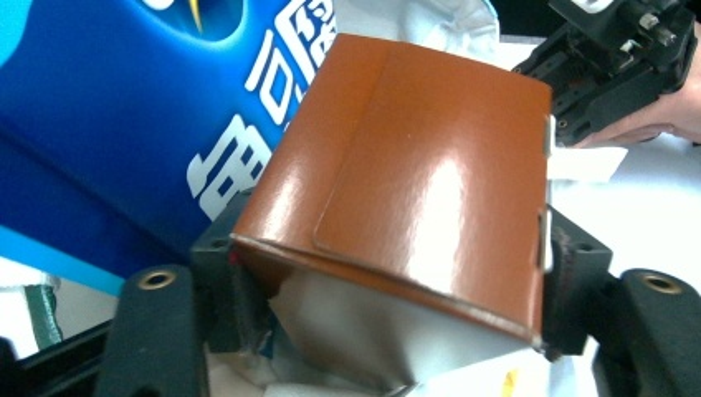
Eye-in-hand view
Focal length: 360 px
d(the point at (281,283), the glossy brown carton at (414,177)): 4 cm
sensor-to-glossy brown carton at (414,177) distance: 7 cm
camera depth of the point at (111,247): 9 cm
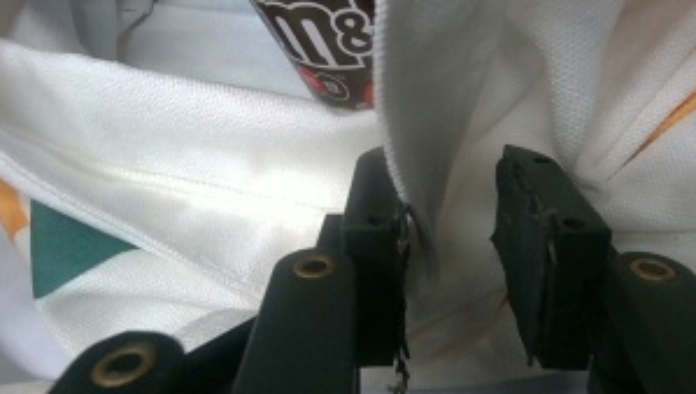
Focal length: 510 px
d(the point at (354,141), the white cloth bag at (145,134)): 6 cm
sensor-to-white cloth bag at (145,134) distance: 13 cm
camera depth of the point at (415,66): 7 cm
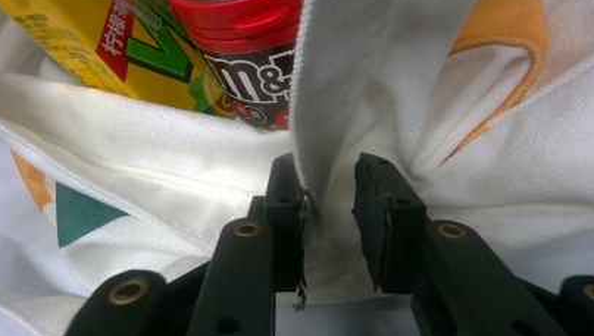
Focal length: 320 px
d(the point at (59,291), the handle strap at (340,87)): 15 cm
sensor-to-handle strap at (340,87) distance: 7 cm
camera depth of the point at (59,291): 14 cm
